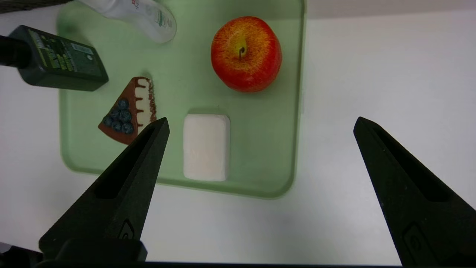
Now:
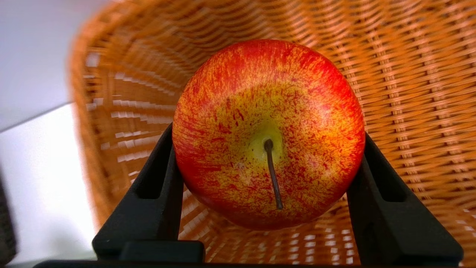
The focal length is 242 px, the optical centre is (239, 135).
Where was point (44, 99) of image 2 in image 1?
out of view
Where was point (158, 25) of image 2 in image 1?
out of view
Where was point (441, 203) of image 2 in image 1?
out of view
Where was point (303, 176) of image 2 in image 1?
moved
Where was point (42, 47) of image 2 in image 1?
out of view
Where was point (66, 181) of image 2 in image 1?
out of view
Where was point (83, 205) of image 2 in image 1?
out of view
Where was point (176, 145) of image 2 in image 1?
on the gripper
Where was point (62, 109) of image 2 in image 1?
out of view
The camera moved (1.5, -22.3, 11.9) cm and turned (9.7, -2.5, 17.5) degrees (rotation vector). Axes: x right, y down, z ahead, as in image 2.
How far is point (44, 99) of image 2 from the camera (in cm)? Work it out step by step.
In image 1: out of view, so can't triangulate
Depth ≈ 27.3 cm
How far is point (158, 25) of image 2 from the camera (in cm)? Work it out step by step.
In image 1: out of view, so can't triangulate
Depth ≈ 14.8 cm
